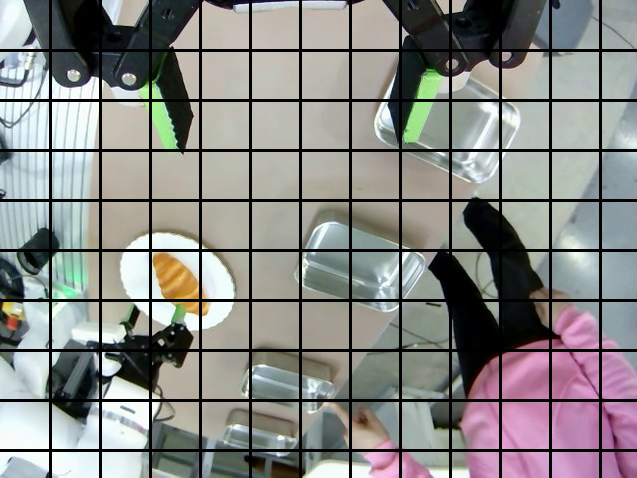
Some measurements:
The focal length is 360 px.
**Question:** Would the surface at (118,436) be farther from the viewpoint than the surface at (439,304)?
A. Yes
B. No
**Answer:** B. No

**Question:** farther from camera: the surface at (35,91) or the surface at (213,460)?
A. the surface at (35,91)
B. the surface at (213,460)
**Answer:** B. the surface at (213,460)

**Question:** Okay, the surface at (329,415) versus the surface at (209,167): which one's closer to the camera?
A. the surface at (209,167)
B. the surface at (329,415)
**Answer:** A. the surface at (209,167)

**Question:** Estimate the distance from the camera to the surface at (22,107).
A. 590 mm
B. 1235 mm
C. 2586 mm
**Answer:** A. 590 mm

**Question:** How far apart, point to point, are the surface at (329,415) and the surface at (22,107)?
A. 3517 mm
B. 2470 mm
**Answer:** B. 2470 mm

